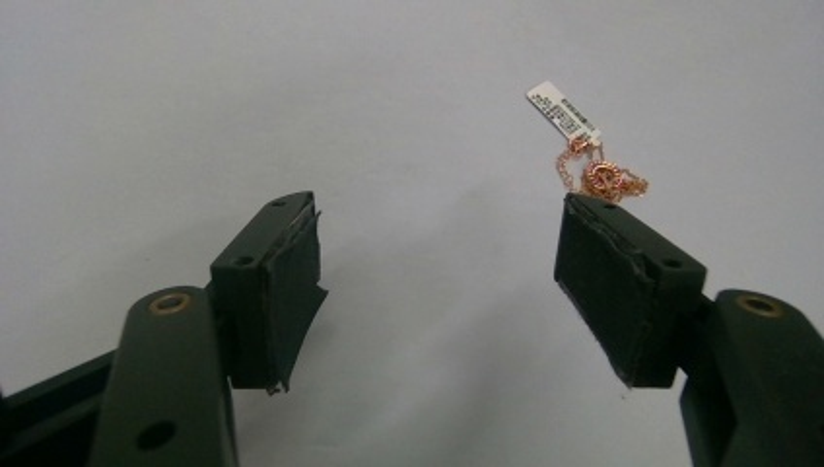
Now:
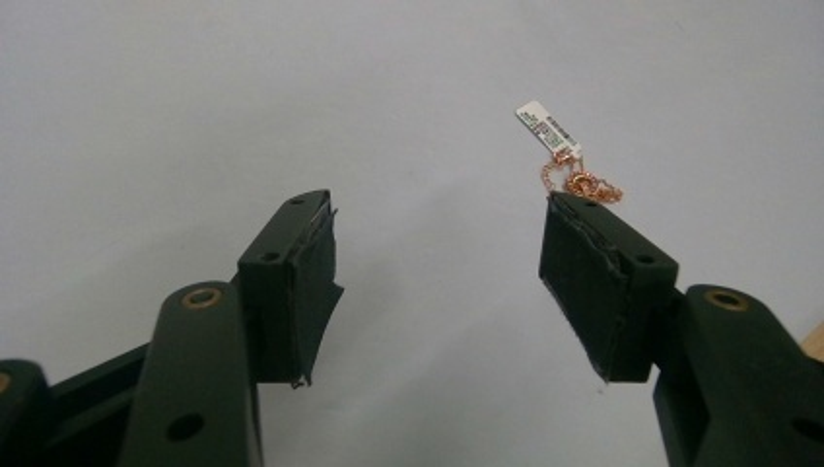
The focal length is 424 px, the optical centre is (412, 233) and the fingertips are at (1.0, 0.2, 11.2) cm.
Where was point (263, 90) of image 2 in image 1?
[244, 77]
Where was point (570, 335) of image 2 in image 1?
[589, 339]
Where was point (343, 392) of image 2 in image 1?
[336, 419]
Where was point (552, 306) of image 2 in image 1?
[569, 308]
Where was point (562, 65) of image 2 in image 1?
[577, 41]
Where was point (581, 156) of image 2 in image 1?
[601, 142]
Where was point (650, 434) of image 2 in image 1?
[675, 439]
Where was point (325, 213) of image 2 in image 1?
[308, 215]
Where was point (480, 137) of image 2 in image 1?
[487, 123]
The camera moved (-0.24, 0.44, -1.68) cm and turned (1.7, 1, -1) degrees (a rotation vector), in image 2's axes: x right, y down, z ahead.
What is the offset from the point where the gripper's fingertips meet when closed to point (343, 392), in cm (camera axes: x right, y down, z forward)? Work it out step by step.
In image 1: (336, 419)
Lens distortion: small
Corrected for the turn = (336, 419) rotated by (-1.7, -1, 1) degrees = (324, 433)
Disparity in y = 433 − 392 = 41 px
Pixels from centre = 433 − 233 = 200 px
Depth = (focal length × move down − pixels from centre × move ahead) / disparity = (424 × 0.44 − 200 × (-1.68)) / 41 = (186.56 − (-336)) / 41 = 522.56 / 41 = 12.7 cm
Right of the camera = (x − centre x) × depth / focal length = (343 − 412) × 12.7 / 424 = -2.1 cm
Down from the camera = (y − centre y) × depth / focal length = (392 − 233) × 12.7 / 424 = 4.8 cm
Offset = (right, down, depth) − fingertips = (-2.1, 4.8, 12.7) − (1.0, 0.2, 11.2) = (-3.1, 4.6, 1.5) cm
If I closed now, would that point be between the fingertips? no
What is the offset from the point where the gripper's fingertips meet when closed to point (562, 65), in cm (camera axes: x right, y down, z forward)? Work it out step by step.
In image 1: (577, 41)
Lens distortion: small
Corrected for the turn = (577, 41) rotated by (-1.7, -1, 1) degrees = (570, 60)
Disparity in x = 570 − 562 = 8 px, too small to triangulate
Depth ≈ 20.4 cm
Right of the camera = (x − centre x) × depth / focal length = (562 − 412) × 20.4 / 424 = 7.2 cm
Down from the camera = (y − centre y) × depth / focal length = (65 − 233) × 20.4 / 424 = -8.1 cm
Offset = (right, down, depth) − fingertips = (7.2, -8.1, 20.4) − (1.0, 0.2, 11.2) = (6.2, -8.3, 9.2) cm
If I closed now, would that point be between the fingertips? no
